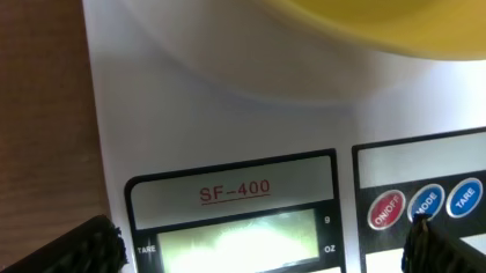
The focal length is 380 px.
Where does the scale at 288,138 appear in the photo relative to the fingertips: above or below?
Above.
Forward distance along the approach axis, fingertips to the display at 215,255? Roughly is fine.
2 cm.
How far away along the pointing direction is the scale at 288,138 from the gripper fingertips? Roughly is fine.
3 cm.
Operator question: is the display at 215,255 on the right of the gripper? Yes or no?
No.
